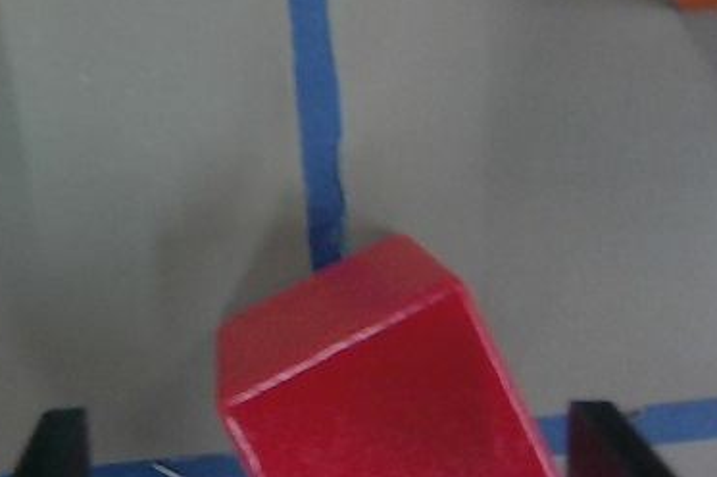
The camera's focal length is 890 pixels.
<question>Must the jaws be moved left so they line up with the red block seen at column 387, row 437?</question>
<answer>no</answer>
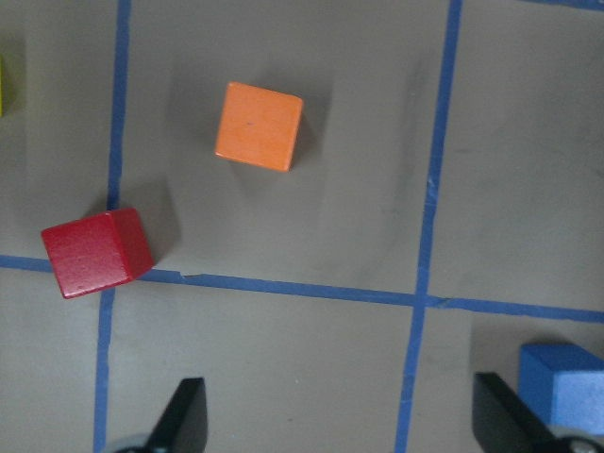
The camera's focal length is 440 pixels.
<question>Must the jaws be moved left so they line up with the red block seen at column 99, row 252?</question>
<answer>yes</answer>
